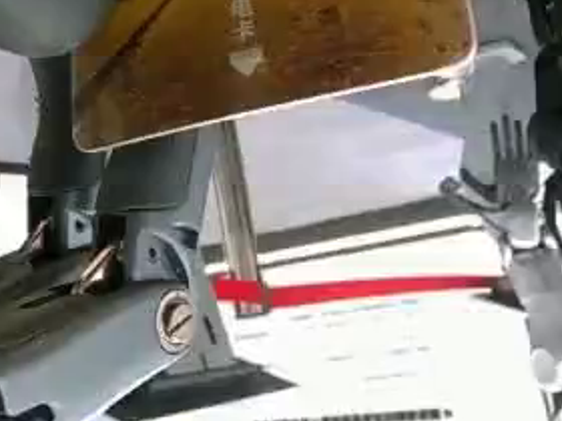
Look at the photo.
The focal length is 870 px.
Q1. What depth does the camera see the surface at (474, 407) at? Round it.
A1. 24 feet.

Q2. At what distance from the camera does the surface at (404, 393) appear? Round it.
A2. It's about 25 feet away.

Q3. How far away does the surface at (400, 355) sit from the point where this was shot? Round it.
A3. It's roughly 25 feet from the lens.

